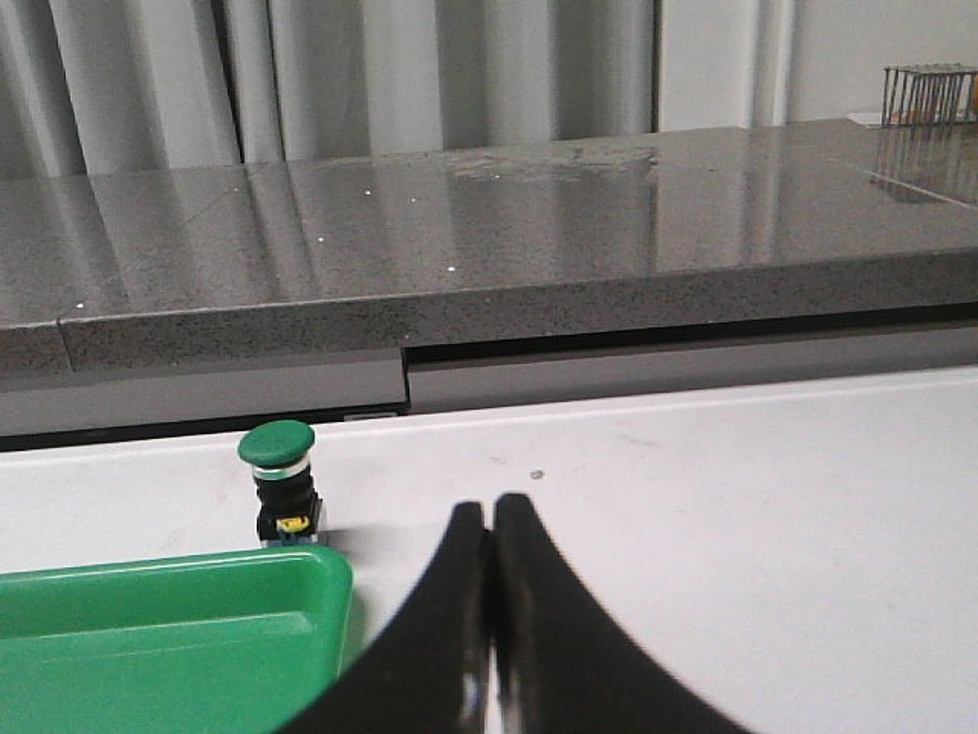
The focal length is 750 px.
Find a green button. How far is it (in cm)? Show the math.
Position in the image: (278, 482)
Edge pixels: (274, 422), (285, 542)
Apparent size = √((285 − 274)² + (542 − 422)²) = 121 px
Real size ≈ 6.3 cm
Depth = focal length × real size / apparent size = 750 × 6.3 / 121 = 39.0 cm
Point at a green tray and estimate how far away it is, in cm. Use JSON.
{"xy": [170, 613], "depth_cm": 37.8}
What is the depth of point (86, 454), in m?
0.546
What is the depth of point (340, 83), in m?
1.112
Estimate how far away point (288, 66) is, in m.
1.059
